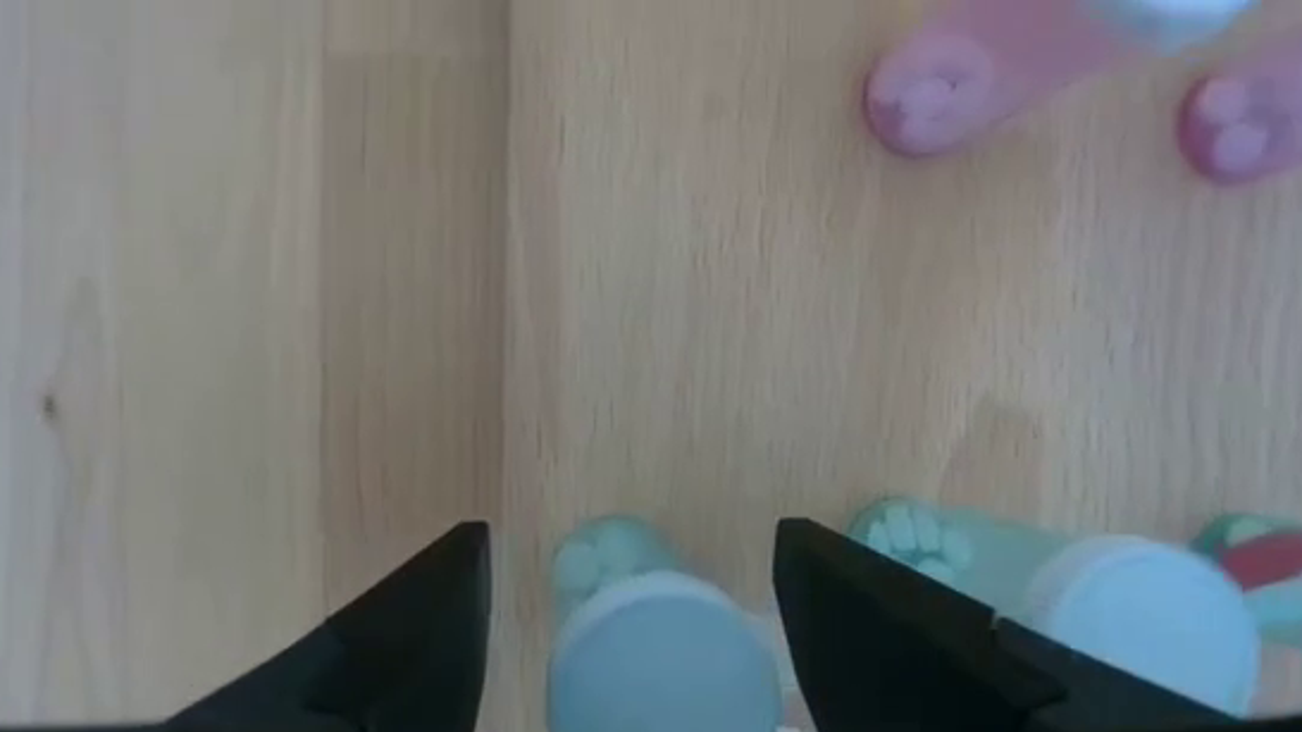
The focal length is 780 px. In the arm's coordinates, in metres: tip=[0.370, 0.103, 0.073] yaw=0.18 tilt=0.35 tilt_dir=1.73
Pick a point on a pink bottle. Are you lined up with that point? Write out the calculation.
Pink bottle: pixel (1260, 108)
Going straight down, the gripper lands at: (646, 560)
Gap right in the image ≈ 0.109 m
Gap up in the image ≈ 0.075 m
Image right, in the arm's axes = (cos(yaw), sin(yaw)) = (cos(0.18), sin(0.18)) = (0.984, 0.179)
Image up, in the arm's axes = (-sin(yaw), cos(yaw)) = (-0.179, 0.984)
Move = gap right × image right + gap up × image up = 0.109 × (0.984, 0.179) + 0.075 × (-0.179, 0.984) = (0.094, 0.093) m
Goal = tip + move = (0.370, 0.103) + (0.094, 0.093) = (0.464, 0.196) m
Length of the move = √(0.094² + 0.093²) = 0.132 m
Lined up (within 0.02 m)? 0.132 ≥ 0.02, so no
